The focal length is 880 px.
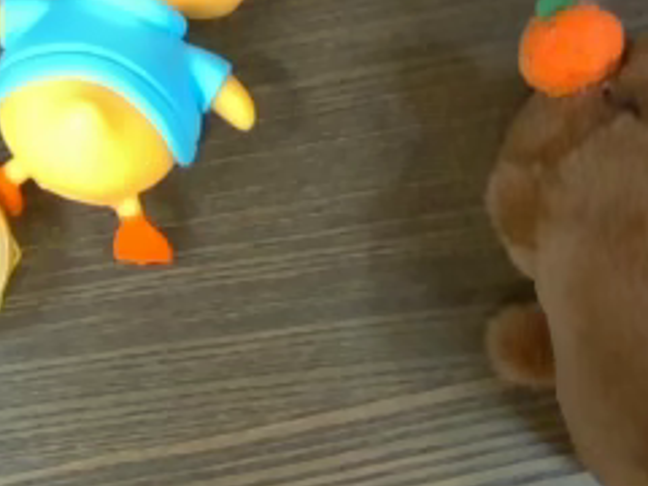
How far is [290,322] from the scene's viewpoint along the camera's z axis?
251 mm

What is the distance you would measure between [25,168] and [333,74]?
91 millimetres

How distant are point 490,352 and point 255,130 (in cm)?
8.9

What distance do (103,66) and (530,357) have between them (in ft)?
0.451

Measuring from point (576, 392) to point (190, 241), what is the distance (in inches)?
4.19

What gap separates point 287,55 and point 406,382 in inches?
3.86

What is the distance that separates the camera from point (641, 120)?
7.98 inches

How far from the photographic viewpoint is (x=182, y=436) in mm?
248

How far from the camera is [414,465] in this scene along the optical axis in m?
0.256

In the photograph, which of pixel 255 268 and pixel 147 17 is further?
pixel 255 268

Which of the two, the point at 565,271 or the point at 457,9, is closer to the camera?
the point at 565,271

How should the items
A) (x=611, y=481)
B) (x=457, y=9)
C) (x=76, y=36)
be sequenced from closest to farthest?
(x=76, y=36) → (x=611, y=481) → (x=457, y=9)

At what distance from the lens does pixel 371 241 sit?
254 mm

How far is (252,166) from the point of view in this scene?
24.9 centimetres

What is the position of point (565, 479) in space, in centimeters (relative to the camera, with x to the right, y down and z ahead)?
(6.5, 6.6, 26.2)

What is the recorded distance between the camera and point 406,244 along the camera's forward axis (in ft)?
0.838

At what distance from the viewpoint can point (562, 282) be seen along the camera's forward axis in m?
0.210

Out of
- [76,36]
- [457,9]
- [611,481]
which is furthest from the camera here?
[457,9]

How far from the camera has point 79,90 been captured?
0.195 meters

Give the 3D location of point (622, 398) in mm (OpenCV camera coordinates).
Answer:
(63, 34, 205)

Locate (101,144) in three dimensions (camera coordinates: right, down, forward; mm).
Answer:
(-52, -23, 198)

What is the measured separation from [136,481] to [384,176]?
112 mm
